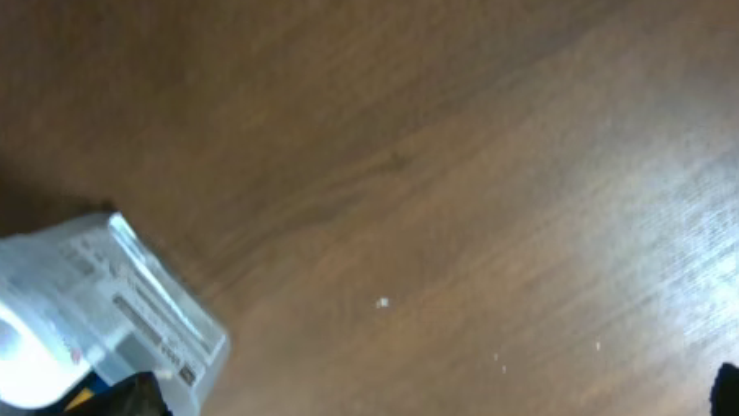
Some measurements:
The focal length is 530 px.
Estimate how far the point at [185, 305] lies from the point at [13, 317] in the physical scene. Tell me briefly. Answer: The point at [13, 317] and the point at [185, 305] are 10.2 cm apart.
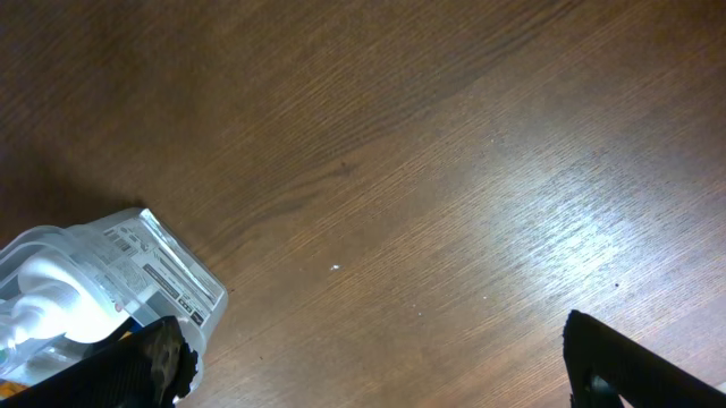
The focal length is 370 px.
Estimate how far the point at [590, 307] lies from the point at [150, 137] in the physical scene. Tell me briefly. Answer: The point at [150, 137] and the point at [590, 307] are 40.2 cm apart.
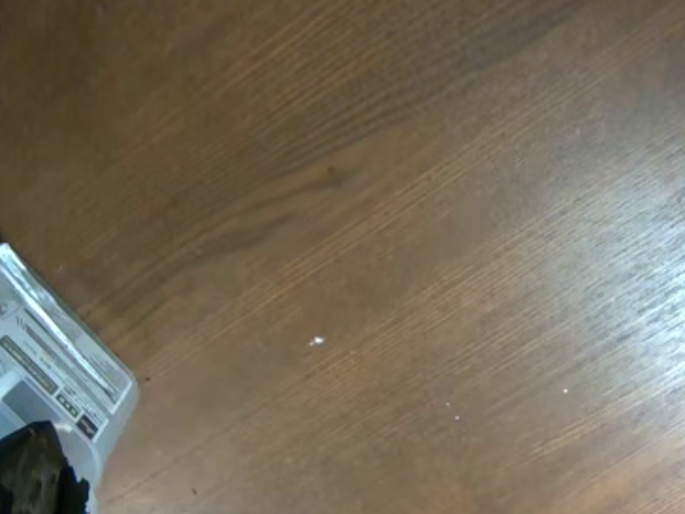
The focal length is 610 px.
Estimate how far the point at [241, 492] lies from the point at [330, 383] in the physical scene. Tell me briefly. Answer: The point at [330, 383] and the point at [241, 492] are 8.4 cm apart.
